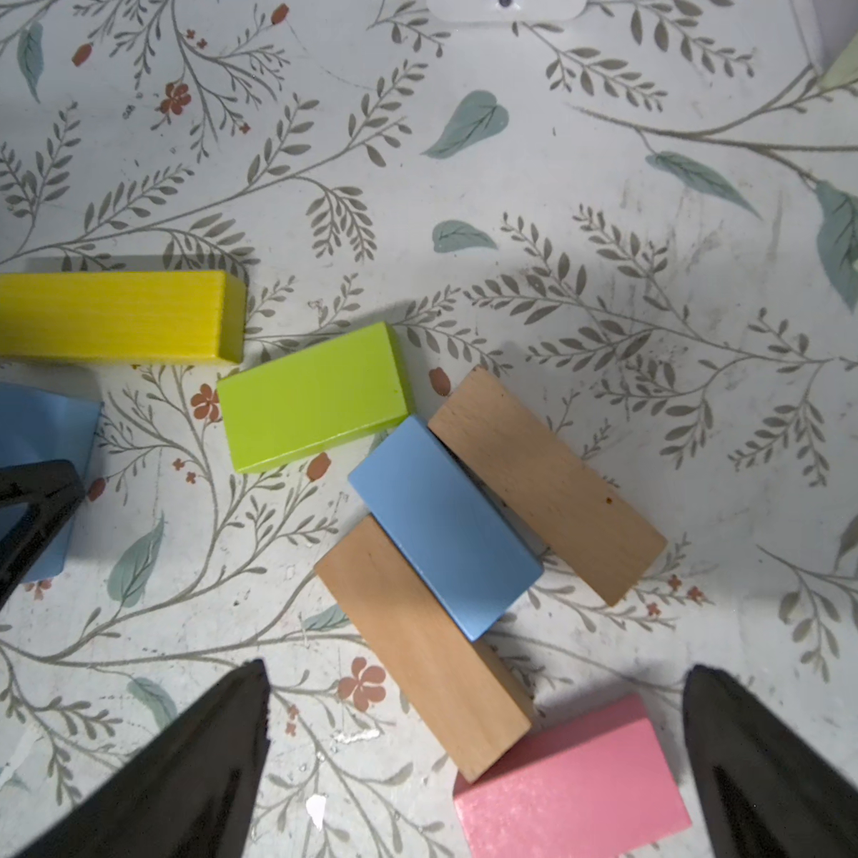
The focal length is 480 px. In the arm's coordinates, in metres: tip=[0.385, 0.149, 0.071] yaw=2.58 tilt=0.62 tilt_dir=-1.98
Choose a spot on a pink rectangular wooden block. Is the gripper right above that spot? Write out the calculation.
Pink rectangular wooden block: at (570, 781)
Spot straight below the gripper: (505, 618)
Error right in the picture ≈ 0.020 m
Error up in the picture ≈ -0.037 m
Picture right, in the arm's axes = (cos(yaw), sin(yaw)) = (cos(2.58), sin(2.58)) = (-0.846, 0.533)
Picture up, in the arm's axes = (-sin(yaw), cos(yaw)) = (-0.533, -0.846)
Move = error right * picture right + error up * picture up = 0.020 * (-0.846, 0.533) + (-0.037) * (-0.533, -0.846) = (0.003, 0.042) m
New position = tip + move = (0.385, 0.149) + (0.003, 0.042) = (0.388, 0.191) m
Distance to move = sqrt(0.003^2 + 0.042^2) = 0.042 m
Lined up (within 0.02 m)? 0.042 >= 0.02, so no
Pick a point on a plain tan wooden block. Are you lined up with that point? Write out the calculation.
Plain tan wooden block: at (422, 646)
Spot straight below the gripper: (505, 618)
Error right in the picture ≈ -0.024 m
Error up in the picture ≈ -0.005 m
Picture right, in the arm's axes = (cos(yaw), sin(yaw)) = (cos(2.58), sin(2.58)) = (-0.846, 0.533)
Picture up, in the arm's axes = (-sin(yaw), cos(yaw)) = (-0.533, -0.846)
Move = error right * picture right + error up * picture up = -0.024 * (-0.846, 0.533) + (-0.005) * (-0.533, -0.846) = (0.023, -0.009) m
New position = tip + move = (0.385, 0.149) + (0.023, -0.009) = (0.408, 0.140) m
Distance to move = sqrt(0.023^2 + (-0.009)^2) = 0.025 m
Lined up (within 0.02 m)? 0.025 >= 0.02, so no
